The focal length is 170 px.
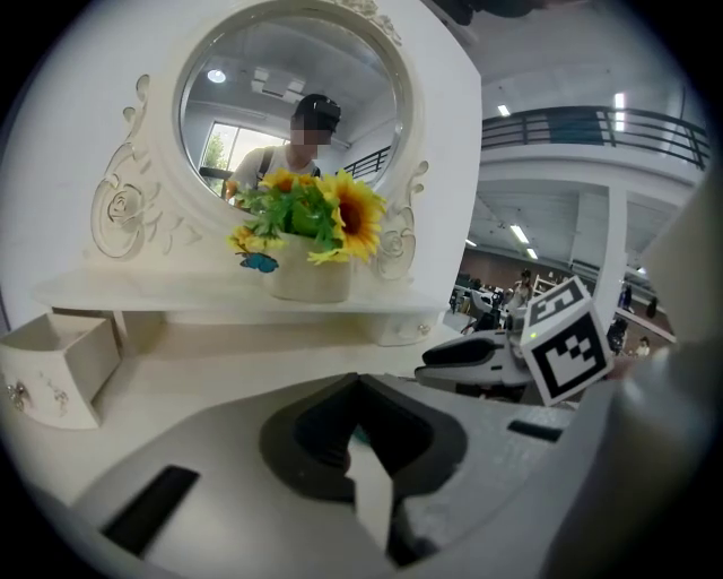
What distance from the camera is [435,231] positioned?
46.2 cm

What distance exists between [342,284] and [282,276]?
76 millimetres

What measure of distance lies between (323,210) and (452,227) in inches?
20.89

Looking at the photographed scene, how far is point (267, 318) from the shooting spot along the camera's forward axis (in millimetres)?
292

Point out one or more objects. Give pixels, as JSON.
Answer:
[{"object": "drawer", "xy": [59, 365]}]

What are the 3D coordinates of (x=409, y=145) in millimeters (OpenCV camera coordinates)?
(111, -323, 307)

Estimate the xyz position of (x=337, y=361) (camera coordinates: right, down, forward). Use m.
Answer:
(-0.034, 0.109, 0.246)

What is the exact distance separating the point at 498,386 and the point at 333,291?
203 mm

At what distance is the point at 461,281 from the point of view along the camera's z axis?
521.6cm

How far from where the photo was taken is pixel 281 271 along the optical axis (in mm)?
184

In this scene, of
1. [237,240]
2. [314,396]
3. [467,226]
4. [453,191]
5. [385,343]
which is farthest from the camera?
[467,226]

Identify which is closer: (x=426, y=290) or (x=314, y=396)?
(x=314, y=396)

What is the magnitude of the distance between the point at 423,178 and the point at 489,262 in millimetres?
5980

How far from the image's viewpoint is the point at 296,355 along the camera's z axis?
23.5 centimetres

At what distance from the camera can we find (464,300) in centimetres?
488.0

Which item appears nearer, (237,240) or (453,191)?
(237,240)

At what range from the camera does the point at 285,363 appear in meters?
0.214

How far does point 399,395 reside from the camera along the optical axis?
2.81 inches
